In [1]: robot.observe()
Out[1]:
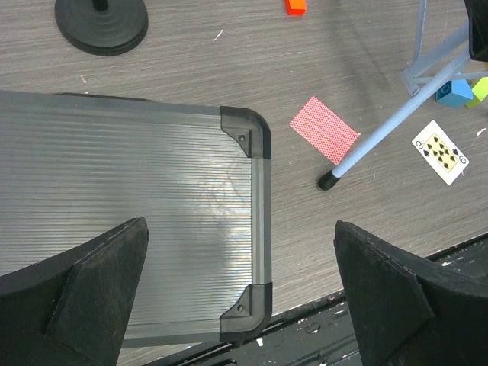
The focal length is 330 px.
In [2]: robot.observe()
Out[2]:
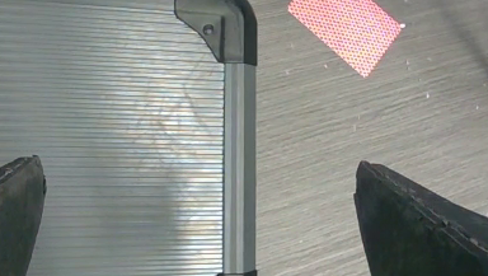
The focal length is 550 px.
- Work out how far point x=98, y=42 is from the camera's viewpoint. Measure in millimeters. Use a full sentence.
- The camera sees point x=98, y=42 at a depth of 278 millimeters.
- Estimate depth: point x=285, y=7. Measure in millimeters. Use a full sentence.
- Measured from the camera, point x=285, y=7 is 451 millimeters away.
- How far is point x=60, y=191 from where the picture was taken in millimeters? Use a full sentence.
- Measured from the camera, point x=60, y=191 is 270 millimeters away.
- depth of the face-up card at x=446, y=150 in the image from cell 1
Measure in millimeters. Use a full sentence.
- Relative to the camera, the face-up card at x=446, y=150 in the image from cell 1 sits at a depth of 508 millimeters.
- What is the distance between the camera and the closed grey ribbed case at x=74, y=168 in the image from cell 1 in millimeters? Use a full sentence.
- The camera's distance to the closed grey ribbed case at x=74, y=168 in the image from cell 1 comes out to 264 millimeters.
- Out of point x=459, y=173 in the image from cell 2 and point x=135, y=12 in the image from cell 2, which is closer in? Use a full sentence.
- Point x=459, y=173 in the image from cell 2 and point x=135, y=12 in the image from cell 2 differ in depth, and the closer of them is point x=135, y=12 in the image from cell 2.
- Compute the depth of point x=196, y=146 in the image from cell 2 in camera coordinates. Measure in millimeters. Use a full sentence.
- The photo places point x=196, y=146 in the image from cell 2 at a depth of 291 millimeters.
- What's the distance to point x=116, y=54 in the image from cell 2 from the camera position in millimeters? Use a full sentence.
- In camera coordinates, point x=116, y=54 in the image from cell 2 has a depth of 281 millimeters.
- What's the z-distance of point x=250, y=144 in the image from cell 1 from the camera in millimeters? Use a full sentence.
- The range from the camera to point x=250, y=144 in the image from cell 1 is 299 millimeters.
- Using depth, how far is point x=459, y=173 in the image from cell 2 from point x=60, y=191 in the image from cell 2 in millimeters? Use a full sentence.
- The direct distance between point x=459, y=173 in the image from cell 2 and point x=60, y=191 in the image from cell 2 works out to 338 millimeters.
